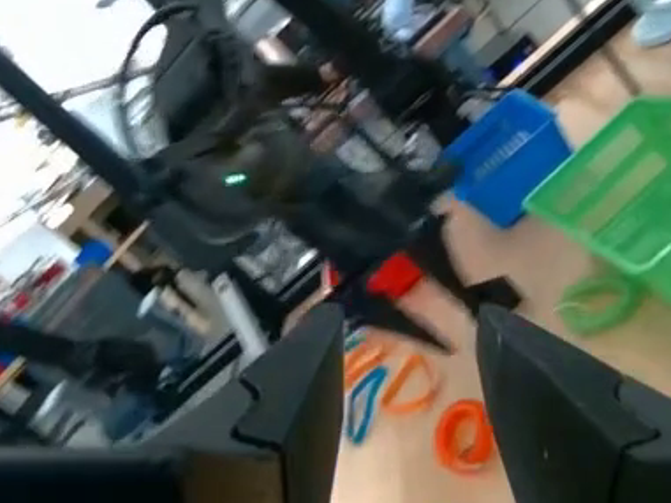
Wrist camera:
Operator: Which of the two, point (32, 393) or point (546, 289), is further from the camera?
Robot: point (32, 393)
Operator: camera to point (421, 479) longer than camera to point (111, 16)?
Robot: nope
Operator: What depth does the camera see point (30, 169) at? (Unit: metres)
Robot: 4.31 m
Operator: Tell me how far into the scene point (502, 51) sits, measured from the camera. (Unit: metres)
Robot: 2.50 m
